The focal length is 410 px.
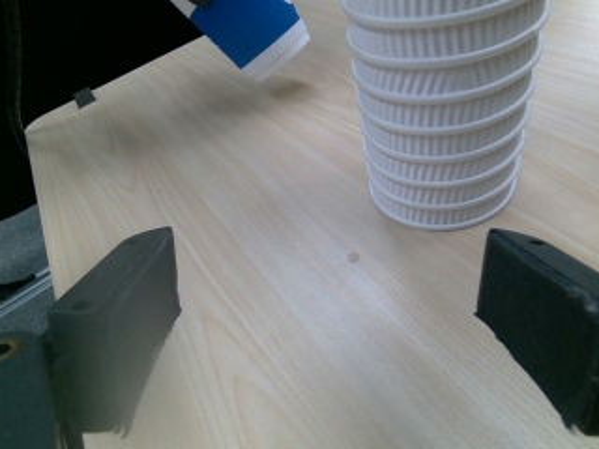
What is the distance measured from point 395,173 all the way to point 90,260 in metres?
0.197

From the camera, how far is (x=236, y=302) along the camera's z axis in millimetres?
210

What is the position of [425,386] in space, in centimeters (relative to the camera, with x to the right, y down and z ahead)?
(4.9, 6.3, 16.0)

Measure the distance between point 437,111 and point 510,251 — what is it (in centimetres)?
9.3

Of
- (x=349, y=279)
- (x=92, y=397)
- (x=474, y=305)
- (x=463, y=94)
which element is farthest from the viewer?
(x=349, y=279)

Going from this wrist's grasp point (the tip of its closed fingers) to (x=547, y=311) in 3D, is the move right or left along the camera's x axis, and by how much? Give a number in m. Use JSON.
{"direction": "right", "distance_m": 0.040}

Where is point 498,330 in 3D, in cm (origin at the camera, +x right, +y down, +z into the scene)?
(4.5, 2.4, 9.3)

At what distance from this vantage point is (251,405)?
0.170 m

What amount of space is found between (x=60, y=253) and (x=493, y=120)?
27.0 cm

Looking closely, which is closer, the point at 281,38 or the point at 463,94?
the point at 463,94

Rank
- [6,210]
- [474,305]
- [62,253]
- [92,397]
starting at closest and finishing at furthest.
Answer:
[92,397], [474,305], [62,253], [6,210]

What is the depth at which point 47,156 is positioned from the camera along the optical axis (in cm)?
37.9

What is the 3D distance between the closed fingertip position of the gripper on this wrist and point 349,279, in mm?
94

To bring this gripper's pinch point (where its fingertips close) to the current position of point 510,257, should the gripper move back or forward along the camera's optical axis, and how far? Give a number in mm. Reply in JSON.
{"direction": "back", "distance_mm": 25}

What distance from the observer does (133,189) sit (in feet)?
0.995

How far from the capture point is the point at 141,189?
11.85 inches

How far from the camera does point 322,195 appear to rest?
249 millimetres

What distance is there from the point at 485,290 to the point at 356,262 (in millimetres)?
113

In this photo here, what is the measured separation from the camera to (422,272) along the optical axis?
0.196 m

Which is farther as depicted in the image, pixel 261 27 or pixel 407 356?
pixel 261 27

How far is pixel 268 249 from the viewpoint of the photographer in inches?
9.01

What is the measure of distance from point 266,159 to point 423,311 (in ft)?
0.517

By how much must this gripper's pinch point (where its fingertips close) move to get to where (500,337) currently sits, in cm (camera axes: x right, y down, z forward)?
(3.9, 1.9, -2.0)

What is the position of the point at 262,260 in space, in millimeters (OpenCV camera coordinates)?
(-20, 20, 224)

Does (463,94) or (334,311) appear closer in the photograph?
(463,94)

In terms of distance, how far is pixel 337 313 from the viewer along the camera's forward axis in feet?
0.627

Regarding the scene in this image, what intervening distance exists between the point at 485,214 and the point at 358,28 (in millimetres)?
110
